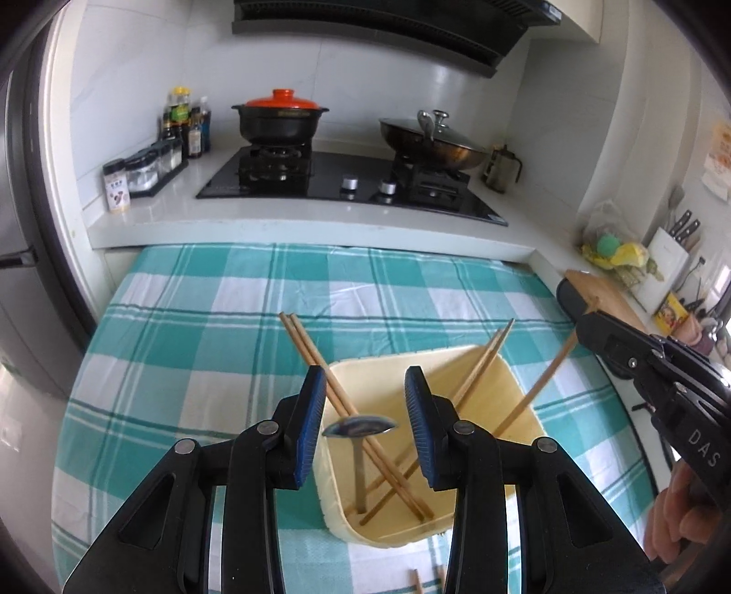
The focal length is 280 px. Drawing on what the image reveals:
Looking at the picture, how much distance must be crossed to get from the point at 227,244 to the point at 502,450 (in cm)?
50.9

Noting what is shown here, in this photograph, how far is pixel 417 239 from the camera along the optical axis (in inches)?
21.12

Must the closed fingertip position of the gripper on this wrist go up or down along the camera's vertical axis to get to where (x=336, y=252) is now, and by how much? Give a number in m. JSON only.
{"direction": "up", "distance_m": 0.124}

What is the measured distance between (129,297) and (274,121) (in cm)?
47.9

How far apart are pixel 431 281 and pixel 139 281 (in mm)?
521

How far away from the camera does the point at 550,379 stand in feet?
1.22

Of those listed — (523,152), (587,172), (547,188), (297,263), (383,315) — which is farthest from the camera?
(523,152)

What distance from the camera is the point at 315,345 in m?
0.35

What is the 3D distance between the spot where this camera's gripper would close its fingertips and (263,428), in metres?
0.06

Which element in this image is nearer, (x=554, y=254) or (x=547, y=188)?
(x=554, y=254)

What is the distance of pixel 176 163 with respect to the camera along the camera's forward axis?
1.925ft

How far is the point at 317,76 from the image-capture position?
27.90 inches

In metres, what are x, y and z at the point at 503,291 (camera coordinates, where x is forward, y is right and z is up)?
(0.528, 0.288, 0.024)

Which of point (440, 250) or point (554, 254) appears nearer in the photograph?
point (440, 250)

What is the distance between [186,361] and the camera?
29.3 centimetres

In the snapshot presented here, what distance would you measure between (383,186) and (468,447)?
613mm

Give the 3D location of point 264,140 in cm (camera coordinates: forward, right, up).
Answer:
(57.3, -23.8, 39.1)

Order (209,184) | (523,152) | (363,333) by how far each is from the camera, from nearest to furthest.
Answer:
1. (363,333)
2. (209,184)
3. (523,152)

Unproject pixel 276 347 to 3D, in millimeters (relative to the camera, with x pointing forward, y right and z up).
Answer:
(339, -108, -55)

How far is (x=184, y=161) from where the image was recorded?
0.63m

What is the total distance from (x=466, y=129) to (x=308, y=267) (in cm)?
90.6

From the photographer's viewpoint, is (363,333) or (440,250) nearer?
(363,333)

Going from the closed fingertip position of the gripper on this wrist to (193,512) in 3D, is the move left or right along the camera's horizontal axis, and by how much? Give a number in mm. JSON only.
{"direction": "left", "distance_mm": 43}

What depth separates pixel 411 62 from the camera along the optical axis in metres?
0.71

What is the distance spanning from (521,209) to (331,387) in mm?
964

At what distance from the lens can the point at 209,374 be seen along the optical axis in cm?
28.9

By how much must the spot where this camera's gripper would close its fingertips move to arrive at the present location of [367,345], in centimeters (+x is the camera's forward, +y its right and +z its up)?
(23.8, 0.6, -2.1)
